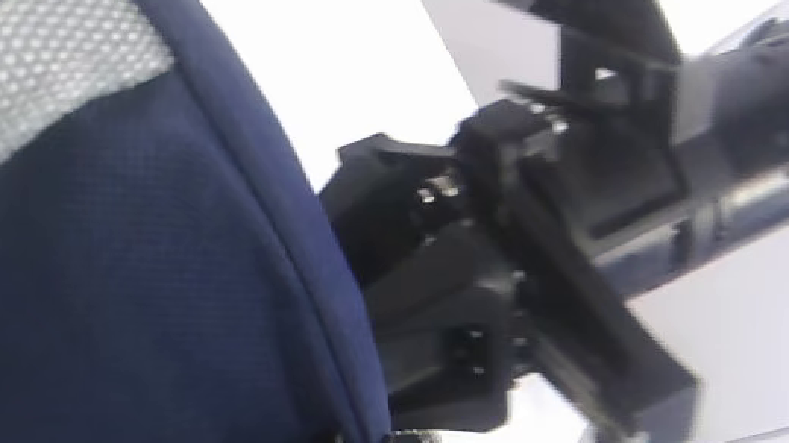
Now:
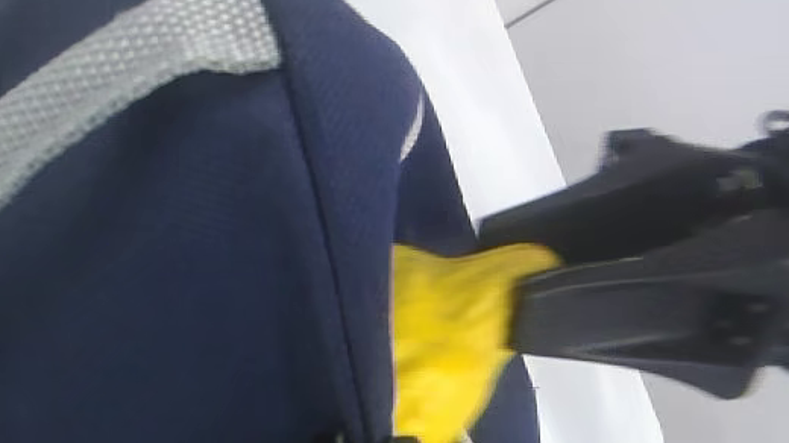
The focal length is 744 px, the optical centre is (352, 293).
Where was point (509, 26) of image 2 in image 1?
out of view
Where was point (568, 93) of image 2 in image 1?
[465, 2]
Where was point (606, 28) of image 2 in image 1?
out of view
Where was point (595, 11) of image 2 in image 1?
out of view
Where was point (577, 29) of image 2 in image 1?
out of view
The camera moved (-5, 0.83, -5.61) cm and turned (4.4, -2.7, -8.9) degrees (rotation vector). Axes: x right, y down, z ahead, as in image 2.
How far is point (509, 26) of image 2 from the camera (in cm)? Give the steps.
Same point in image 1: out of view, so can't triangulate
Depth ≈ 92.2 cm
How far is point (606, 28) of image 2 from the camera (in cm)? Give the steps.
Same point in image 1: out of view, so can't triangulate
Depth ≈ 84.3 cm
